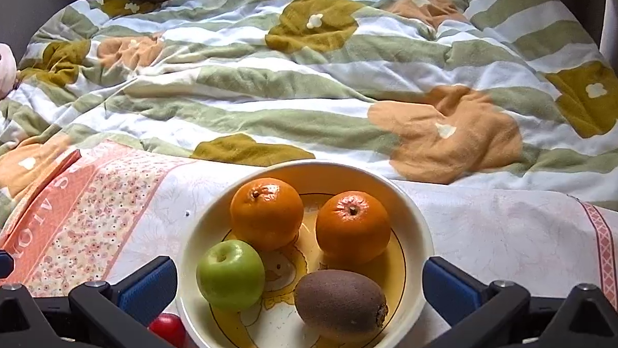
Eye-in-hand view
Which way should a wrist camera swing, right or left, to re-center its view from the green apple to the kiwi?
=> right
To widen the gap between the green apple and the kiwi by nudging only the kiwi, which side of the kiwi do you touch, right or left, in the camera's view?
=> left
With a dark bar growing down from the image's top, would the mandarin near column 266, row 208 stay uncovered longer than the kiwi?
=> no
